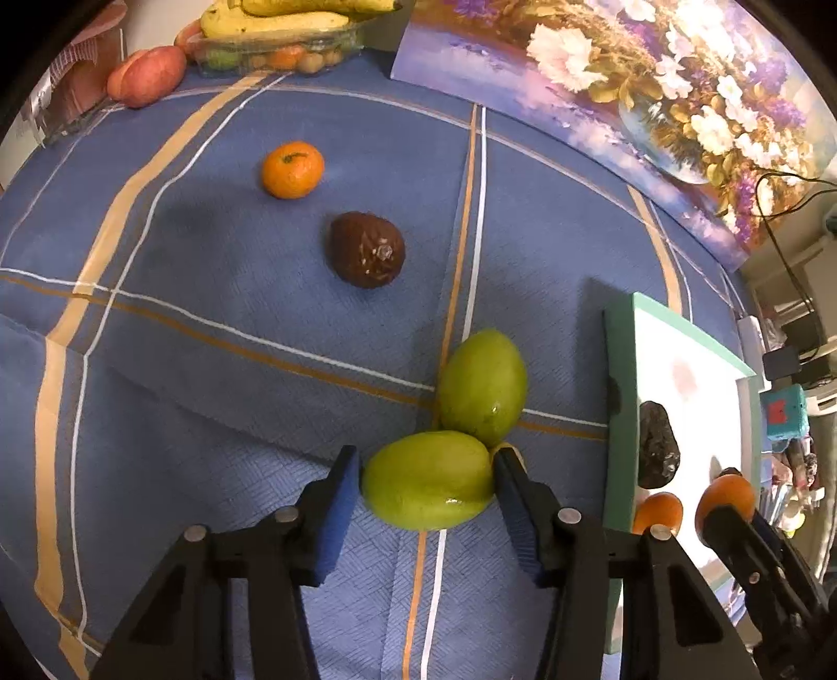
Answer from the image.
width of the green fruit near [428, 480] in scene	2 in
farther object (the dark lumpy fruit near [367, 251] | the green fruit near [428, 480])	the dark lumpy fruit
